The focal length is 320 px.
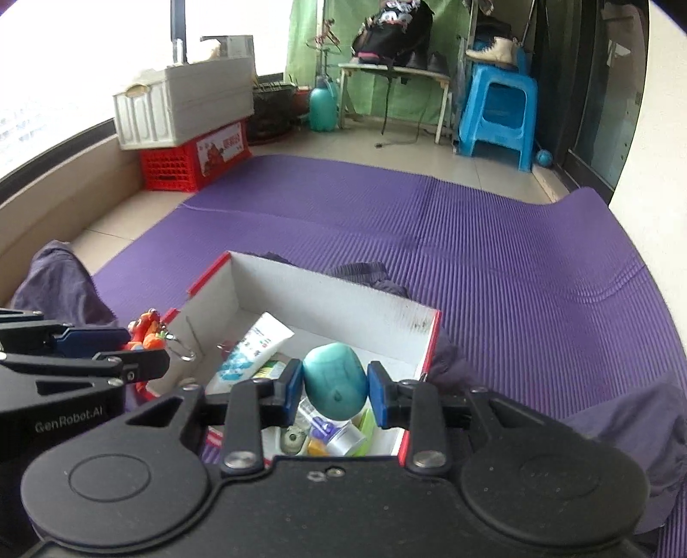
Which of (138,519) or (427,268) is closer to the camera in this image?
(138,519)

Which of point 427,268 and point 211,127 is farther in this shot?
point 211,127

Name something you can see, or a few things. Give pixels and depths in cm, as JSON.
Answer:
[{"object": "smooth teal egg", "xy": [335, 386], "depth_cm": 12.4}, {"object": "tube", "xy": [253, 350], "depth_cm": 35.7}]

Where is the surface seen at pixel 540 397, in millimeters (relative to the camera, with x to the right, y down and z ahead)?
(292, 150, 377)

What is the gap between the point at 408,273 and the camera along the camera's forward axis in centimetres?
57.6

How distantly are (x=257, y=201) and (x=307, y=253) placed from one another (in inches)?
10.57

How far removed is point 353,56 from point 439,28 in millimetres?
451

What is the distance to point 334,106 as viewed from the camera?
51.81 inches

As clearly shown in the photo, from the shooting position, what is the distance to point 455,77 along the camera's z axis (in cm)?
115.3

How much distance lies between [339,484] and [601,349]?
0.62 meters

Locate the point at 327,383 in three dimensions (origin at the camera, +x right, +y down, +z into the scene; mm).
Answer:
(-4, 36, 125)

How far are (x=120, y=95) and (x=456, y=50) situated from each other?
1.40 metres

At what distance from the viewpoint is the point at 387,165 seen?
1.04m

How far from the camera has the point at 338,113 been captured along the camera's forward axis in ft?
4.53

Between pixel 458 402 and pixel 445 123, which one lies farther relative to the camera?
pixel 445 123

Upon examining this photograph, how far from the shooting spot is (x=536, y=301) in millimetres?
529

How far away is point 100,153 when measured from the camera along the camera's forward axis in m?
0.70

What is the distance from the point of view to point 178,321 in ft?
1.11
